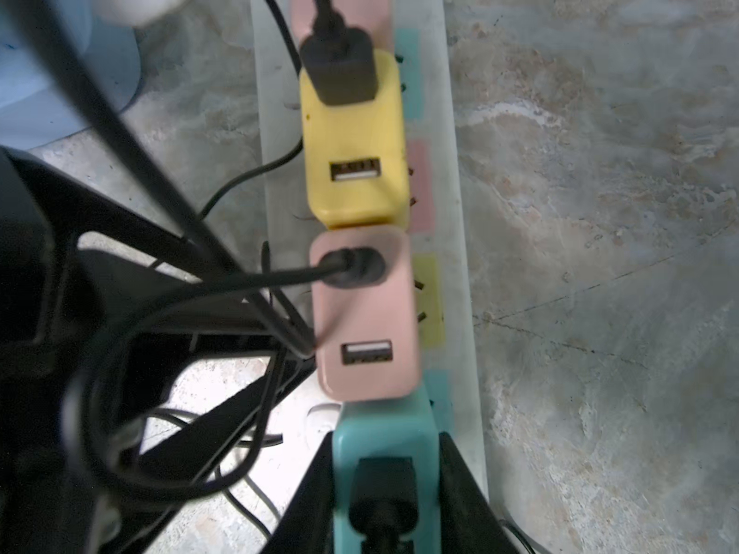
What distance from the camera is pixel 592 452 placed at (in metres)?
0.149

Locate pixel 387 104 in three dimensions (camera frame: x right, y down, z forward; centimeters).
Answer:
(0.5, -4.0, 7.6)

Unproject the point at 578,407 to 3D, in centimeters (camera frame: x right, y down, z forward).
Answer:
(10.3, 6.0, 15.0)

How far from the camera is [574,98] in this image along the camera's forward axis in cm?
15.3

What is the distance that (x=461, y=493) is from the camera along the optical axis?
0.228ft

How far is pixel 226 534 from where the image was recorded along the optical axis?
0.494ft

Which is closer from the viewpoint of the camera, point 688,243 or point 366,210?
point 366,210

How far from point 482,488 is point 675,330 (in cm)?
12.1

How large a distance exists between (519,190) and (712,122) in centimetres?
10.6

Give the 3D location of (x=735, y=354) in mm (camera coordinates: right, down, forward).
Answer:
(183, 36, 149)

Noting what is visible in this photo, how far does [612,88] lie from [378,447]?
193mm

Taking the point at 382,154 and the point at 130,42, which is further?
the point at 130,42

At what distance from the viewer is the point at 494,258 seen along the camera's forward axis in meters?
0.153

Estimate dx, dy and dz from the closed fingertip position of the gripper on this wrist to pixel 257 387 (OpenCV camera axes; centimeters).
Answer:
(-4.1, -1.5, 0.9)

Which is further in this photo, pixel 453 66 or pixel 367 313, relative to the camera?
pixel 453 66

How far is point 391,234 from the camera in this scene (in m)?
0.077

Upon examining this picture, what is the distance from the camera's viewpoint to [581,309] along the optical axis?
15.1cm

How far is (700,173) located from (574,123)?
0.069m

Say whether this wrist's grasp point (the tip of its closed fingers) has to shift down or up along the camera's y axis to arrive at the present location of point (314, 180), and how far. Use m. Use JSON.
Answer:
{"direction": "up", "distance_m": 0.072}

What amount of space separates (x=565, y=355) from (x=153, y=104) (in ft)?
0.761

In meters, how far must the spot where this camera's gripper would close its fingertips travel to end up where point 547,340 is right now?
0.103

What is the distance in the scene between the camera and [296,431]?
149 mm

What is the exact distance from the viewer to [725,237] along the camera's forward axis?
15.0 cm

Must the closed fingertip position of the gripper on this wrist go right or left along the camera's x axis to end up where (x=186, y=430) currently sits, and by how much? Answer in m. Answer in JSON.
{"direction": "left", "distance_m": 0.055}

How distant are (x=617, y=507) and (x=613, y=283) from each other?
0.334ft
